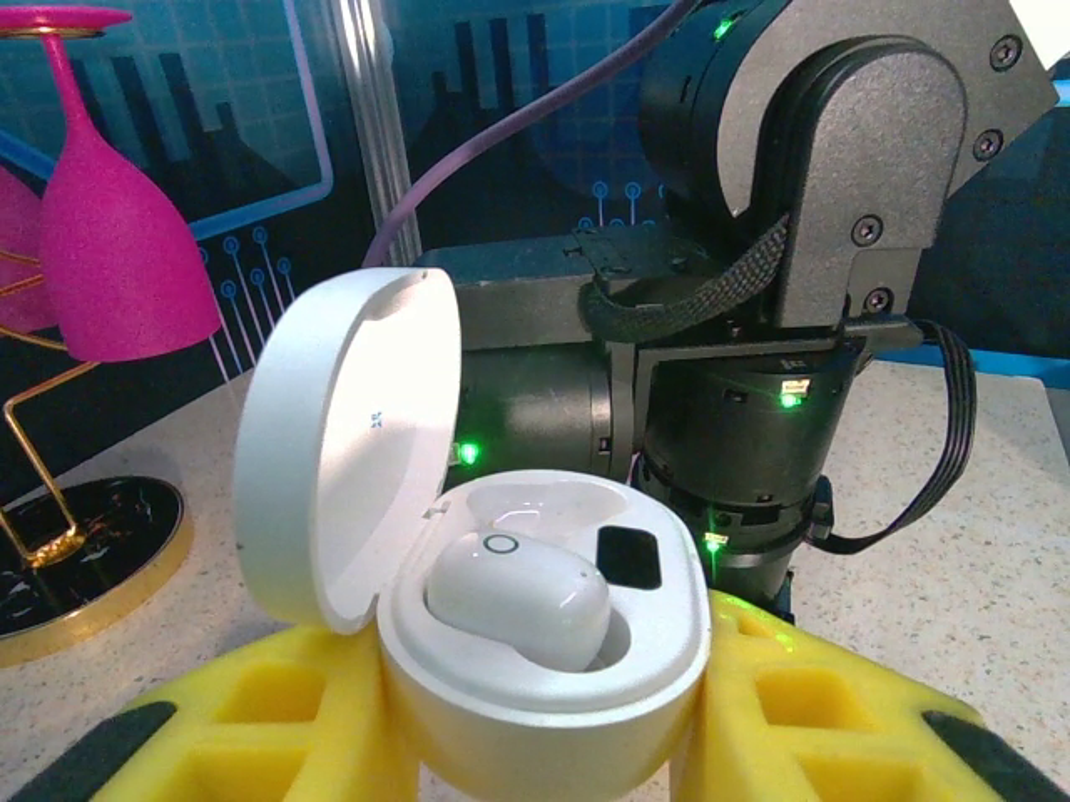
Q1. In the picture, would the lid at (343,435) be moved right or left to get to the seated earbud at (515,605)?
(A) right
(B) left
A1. A

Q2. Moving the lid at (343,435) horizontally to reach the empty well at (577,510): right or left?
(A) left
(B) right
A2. B

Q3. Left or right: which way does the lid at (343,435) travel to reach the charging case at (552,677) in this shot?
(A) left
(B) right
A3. B

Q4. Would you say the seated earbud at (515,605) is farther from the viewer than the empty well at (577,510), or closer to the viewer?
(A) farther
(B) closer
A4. B

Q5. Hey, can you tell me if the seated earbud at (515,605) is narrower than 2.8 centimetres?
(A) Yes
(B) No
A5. A

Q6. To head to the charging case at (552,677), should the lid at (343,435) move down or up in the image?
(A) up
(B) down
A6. B

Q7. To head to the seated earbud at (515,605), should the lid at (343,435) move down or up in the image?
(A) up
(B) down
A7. B

